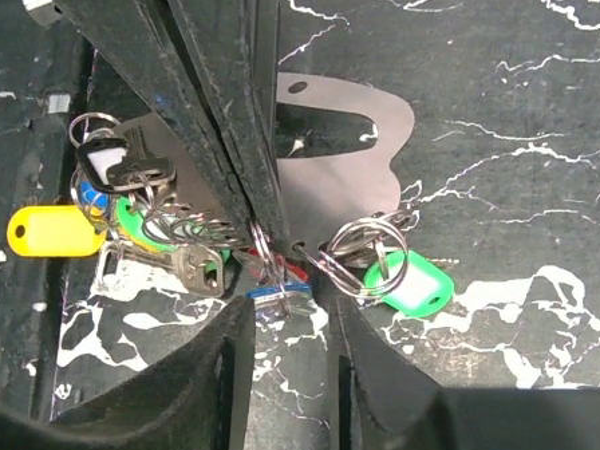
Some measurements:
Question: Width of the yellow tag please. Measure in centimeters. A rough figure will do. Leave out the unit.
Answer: 2

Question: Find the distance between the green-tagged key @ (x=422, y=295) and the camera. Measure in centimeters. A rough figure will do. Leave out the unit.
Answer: 21

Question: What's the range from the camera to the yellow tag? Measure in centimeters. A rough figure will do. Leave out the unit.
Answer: 24

